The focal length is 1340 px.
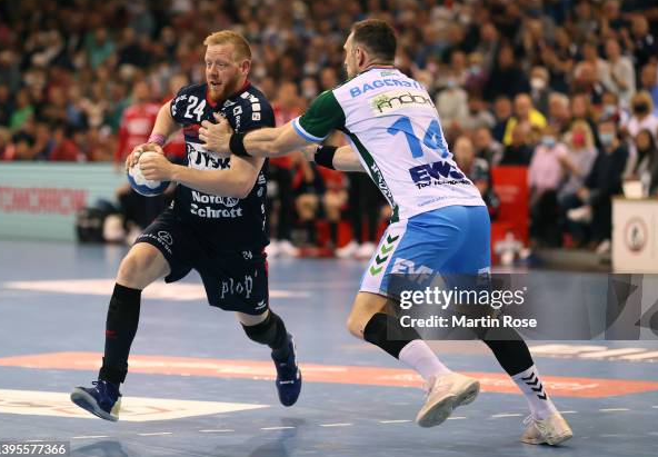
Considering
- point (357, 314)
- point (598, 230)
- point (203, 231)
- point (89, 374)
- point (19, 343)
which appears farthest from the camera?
point (598, 230)

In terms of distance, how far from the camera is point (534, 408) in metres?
7.14

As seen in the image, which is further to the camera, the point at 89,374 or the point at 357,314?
the point at 89,374

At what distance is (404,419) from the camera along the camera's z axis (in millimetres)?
7864

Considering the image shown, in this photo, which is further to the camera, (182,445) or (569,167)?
(569,167)

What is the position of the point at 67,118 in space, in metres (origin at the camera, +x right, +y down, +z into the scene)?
(-5.24, -2.20, 26.88)

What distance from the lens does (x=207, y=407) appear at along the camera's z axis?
8.20m

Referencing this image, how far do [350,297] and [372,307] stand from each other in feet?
27.1

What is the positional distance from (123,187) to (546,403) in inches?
663

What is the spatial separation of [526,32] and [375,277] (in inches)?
622

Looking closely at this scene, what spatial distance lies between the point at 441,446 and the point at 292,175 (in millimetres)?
14326

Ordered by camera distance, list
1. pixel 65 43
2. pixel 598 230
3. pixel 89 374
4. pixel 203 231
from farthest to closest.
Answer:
pixel 65 43 → pixel 598 230 → pixel 89 374 → pixel 203 231

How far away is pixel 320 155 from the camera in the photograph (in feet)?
25.1

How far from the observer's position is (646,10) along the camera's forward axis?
2092 cm

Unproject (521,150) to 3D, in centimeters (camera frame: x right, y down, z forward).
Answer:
(281, -113, 1959)

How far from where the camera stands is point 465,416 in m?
7.94

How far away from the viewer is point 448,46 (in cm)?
2333

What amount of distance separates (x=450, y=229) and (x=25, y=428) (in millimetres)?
2554

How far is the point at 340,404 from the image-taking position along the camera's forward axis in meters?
8.43

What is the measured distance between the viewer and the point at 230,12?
28.8 m

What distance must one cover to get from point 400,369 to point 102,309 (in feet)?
15.8

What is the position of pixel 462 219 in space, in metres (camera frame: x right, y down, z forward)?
(0.69, -0.05, 6.90)

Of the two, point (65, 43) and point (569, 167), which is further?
point (65, 43)
